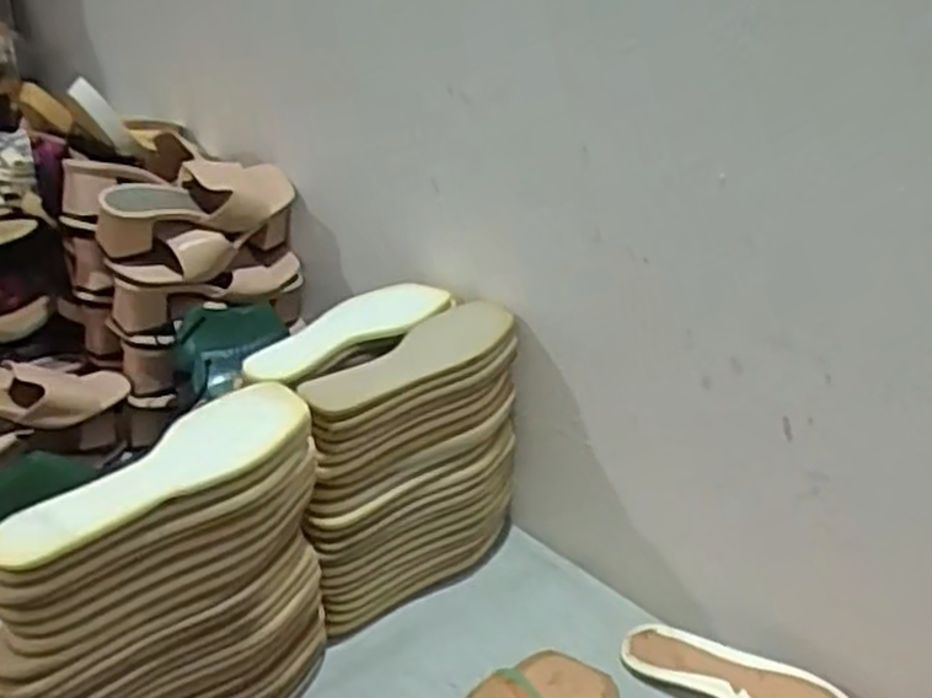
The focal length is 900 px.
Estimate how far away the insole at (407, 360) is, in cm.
79.6
